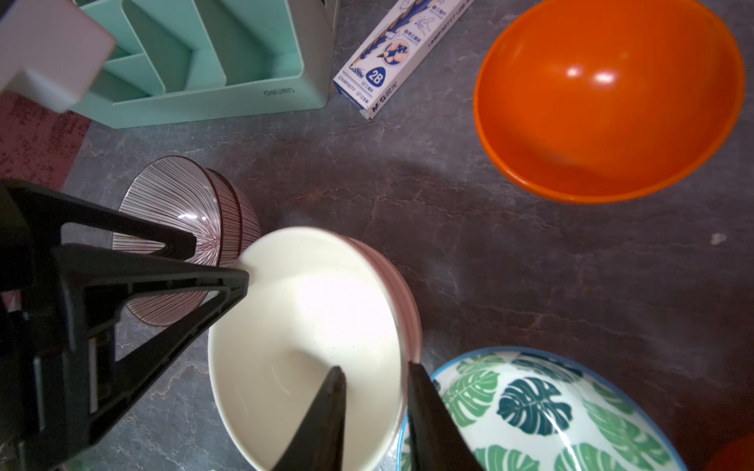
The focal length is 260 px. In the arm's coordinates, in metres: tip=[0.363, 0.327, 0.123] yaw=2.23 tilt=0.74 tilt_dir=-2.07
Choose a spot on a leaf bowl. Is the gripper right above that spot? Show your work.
Leaf bowl: at (540, 416)
Spot straight below the gripper: (422, 335)
Error right in the image ≈ 0.070 m
Error up in the image ≈ -0.037 m
Image right, in the arm's axes = (cos(yaw), sin(yaw)) = (cos(2.23), sin(2.23)) = (-0.612, 0.790)
Image up, in the arm's axes = (-sin(yaw), cos(yaw)) = (-0.790, -0.612)
Move = error right × image right + error up × image up = 0.070 × (-0.612, 0.790) + (-0.037) × (-0.790, -0.612) = (-0.014, 0.078) m
Goal = tip + move = (0.363, 0.327) + (-0.014, 0.078) = (0.349, 0.405) m
Length of the move = √((-0.014)² + 0.078²) = 0.079 m
Lined up (within 0.02 m)? 0.079 ≥ 0.02, so no
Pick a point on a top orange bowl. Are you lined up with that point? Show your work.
Top orange bowl: at (608, 94)
Spot straight below the gripper: (422, 335)
Error right in the image ≈ 0.120 m
Error up in the image ≈ 0.141 m
Image right, in the arm's axes = (cos(yaw), sin(yaw)) = (cos(2.23), sin(2.23)) = (-0.612, 0.790)
Image up, in the arm's axes = (-sin(yaw), cos(yaw)) = (-0.790, -0.612)
Move = error right × image right + error up × image up = 0.120 × (-0.612, 0.790) + 0.141 × (-0.790, -0.612) = (-0.185, 0.009) m
Goal = tip + move = (0.363, 0.327) + (-0.185, 0.009) = (0.178, 0.336) m
Length of the move = √((-0.185)² + 0.009²) = 0.185 m
Lined up (within 0.02 m)? 0.185 ≥ 0.02, so no
